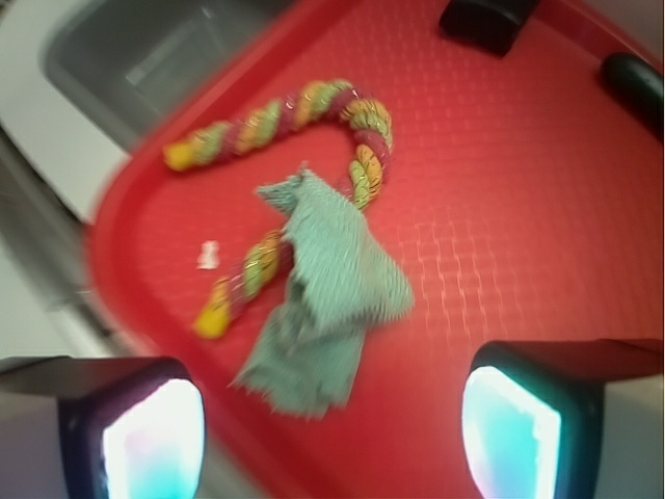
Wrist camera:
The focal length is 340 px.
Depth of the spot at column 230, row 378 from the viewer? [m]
0.151 meters
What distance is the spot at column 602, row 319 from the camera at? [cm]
14.7 centimeters
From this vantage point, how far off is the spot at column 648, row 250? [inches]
6.0 inches
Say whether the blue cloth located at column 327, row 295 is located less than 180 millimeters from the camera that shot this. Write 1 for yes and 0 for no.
1
